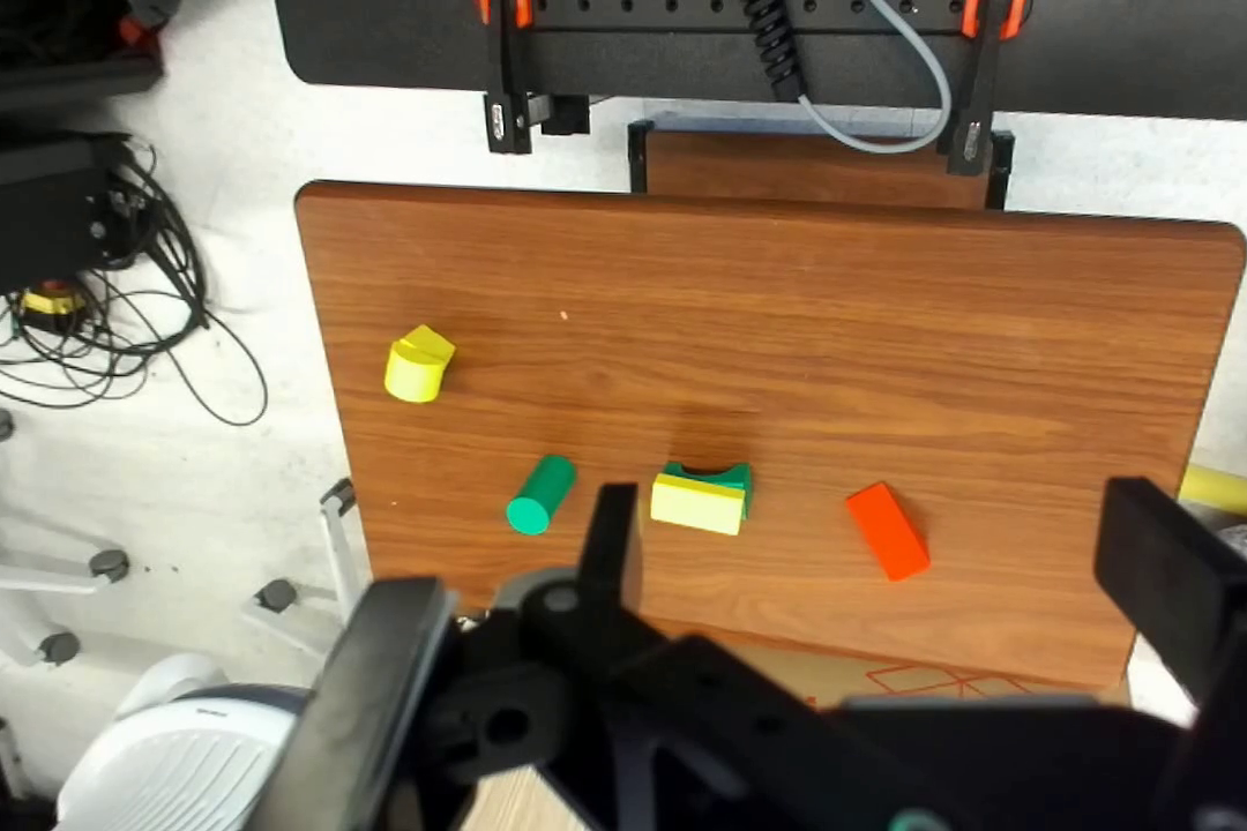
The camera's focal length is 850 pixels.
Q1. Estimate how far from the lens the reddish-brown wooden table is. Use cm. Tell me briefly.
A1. About 52.5 centimeters from the camera.

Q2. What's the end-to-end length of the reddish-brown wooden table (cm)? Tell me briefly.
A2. I'd guess 59.1 centimeters.

